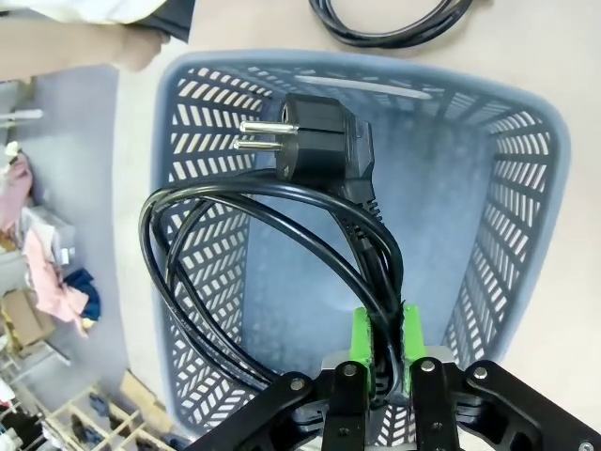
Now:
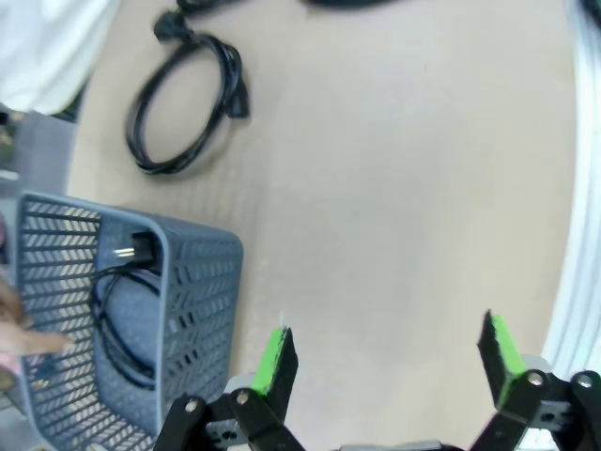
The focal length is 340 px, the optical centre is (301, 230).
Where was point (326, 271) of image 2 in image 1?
[577, 177]
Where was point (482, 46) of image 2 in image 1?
out of view
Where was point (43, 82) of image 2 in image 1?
out of view
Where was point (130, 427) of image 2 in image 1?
hidden
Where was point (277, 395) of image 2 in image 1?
on the gripper
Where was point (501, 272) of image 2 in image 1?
out of view
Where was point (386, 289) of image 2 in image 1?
out of view
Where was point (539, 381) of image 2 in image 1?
on the gripper
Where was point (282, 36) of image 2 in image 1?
out of view
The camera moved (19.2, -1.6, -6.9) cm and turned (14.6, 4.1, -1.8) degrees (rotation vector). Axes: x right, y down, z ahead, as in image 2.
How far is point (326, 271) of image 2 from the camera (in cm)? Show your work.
Same point in image 1: (577, 177)
Lens distortion: too large to triangulate
Estimated depth ≈ 30.2 cm
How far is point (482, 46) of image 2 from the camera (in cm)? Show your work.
Same point in image 1: out of view, so can't triangulate
Estimated depth ≈ 26.1 cm
